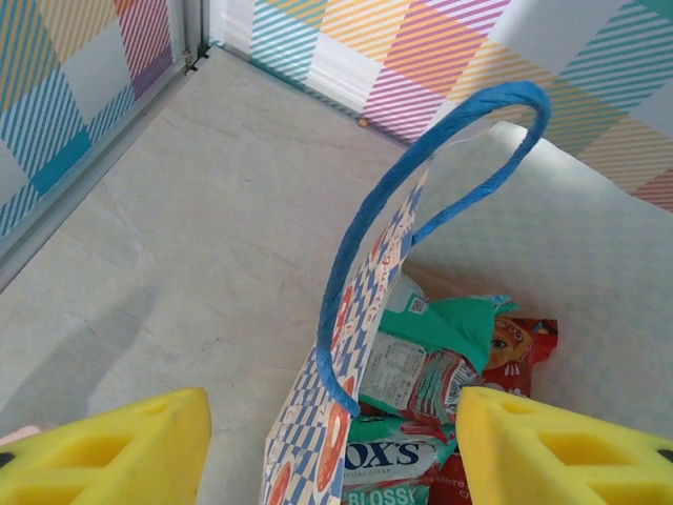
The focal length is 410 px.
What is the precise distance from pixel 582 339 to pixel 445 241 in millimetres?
140

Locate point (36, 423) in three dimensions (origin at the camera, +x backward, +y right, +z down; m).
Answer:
(-0.335, -0.241, 0.139)

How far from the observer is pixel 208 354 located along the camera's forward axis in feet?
1.284

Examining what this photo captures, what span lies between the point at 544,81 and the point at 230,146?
36.2cm

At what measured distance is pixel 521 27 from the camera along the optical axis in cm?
41.5

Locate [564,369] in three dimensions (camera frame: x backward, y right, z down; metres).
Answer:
(-0.346, 0.197, 0.098)

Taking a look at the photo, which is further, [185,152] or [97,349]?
[185,152]

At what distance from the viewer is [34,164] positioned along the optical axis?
0.422 metres

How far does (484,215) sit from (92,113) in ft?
1.459

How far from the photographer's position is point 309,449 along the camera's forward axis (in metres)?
0.201

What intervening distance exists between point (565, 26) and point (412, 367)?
14.28 inches

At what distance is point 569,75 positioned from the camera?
0.433 metres

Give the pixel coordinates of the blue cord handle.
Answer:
(460, 207)

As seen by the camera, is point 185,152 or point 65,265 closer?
point 65,265

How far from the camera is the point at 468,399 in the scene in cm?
8.6

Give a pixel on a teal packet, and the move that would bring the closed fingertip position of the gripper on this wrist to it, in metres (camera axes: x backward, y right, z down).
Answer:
(421,358), offset (-0.206, 0.065, 0.040)

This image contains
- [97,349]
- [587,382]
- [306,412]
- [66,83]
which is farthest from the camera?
[66,83]

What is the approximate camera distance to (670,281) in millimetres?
253

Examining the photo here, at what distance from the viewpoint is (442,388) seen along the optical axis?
0.278 m
